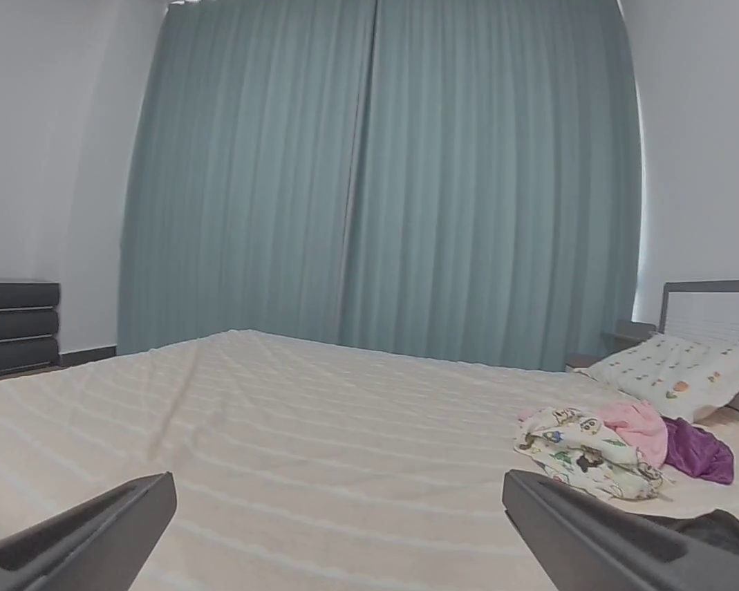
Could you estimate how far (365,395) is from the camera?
3.102 ft

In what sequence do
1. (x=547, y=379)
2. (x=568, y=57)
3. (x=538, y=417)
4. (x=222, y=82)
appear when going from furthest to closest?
(x=222, y=82) > (x=568, y=57) > (x=547, y=379) > (x=538, y=417)

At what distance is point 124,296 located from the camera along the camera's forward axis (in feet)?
7.41

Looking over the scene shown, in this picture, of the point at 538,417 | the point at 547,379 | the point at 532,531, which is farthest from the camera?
the point at 547,379

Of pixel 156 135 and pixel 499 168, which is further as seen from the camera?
pixel 156 135

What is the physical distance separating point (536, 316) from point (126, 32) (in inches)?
131.33

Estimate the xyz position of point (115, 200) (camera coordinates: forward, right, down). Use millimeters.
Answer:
(2145, -1790, -691)

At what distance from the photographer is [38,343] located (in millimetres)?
1649

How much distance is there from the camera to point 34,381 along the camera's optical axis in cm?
57.2

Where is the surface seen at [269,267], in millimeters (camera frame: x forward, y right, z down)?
(2074, -592, -166)

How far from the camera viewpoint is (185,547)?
0.30m

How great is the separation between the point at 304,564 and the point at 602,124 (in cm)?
237.9

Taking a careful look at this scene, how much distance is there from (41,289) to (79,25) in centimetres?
199.2

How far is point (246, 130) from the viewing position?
208.7 cm

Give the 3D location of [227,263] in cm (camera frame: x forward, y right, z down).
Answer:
(212.1, -87.7, -20.1)

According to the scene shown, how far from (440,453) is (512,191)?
163.2 centimetres

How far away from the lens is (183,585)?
0.25m

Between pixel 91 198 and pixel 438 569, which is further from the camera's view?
pixel 91 198

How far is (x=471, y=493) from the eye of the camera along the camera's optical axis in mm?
498

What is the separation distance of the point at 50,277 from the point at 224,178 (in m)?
1.34

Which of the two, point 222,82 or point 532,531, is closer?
point 532,531

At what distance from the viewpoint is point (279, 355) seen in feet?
4.18

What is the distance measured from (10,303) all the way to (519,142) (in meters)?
3.04
